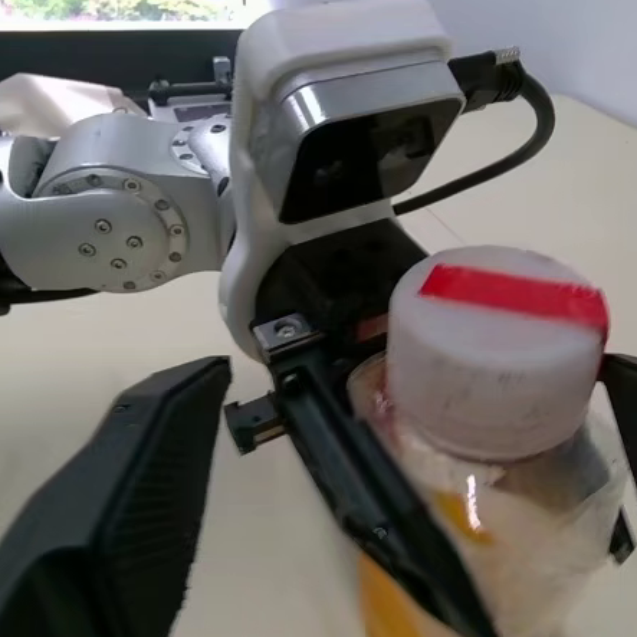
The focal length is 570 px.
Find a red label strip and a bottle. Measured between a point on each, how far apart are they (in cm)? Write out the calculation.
Red label strip: at (571, 302), depth: about 10.2 cm
Bottle: at (475, 399), depth: about 9.8 cm
Gap in the image plane: about 2.5 cm
Depth gap = 10.2 - 9.8 = 0.4 cm
Distance = sqrt(gap in the image plane^2 + depth gap^2) = sqrt(2.5^2 + 0.4^2) = 2.5 cm
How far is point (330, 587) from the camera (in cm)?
24.2
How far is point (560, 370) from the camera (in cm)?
9.5
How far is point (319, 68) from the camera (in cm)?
11.7
